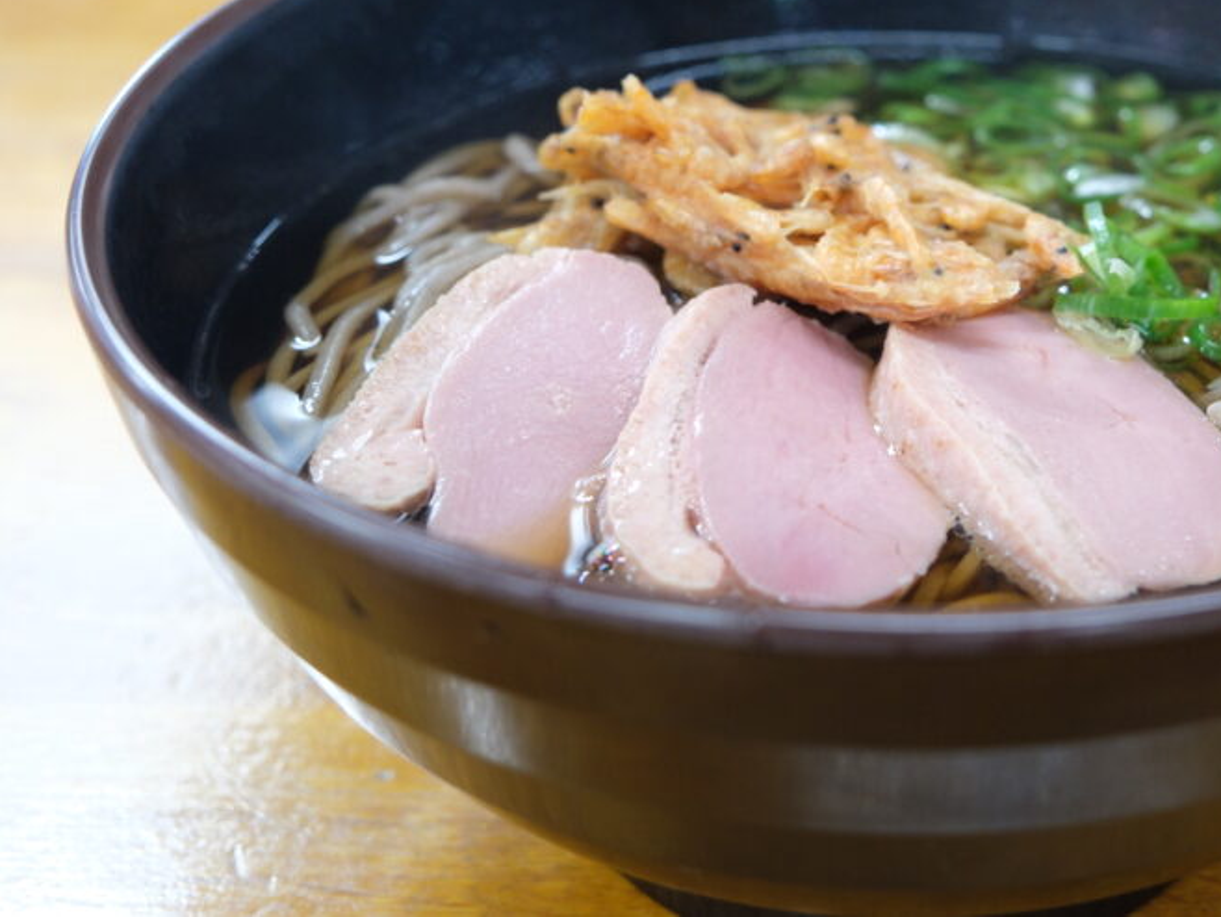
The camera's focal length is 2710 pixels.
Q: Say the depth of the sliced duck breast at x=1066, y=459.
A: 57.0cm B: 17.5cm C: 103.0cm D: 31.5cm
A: D
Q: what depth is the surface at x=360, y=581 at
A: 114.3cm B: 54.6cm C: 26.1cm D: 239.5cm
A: C
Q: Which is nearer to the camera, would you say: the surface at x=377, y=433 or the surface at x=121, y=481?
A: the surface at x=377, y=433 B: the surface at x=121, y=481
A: A
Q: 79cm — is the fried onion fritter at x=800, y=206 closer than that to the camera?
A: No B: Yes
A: B
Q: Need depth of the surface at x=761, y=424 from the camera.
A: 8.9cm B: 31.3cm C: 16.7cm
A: B
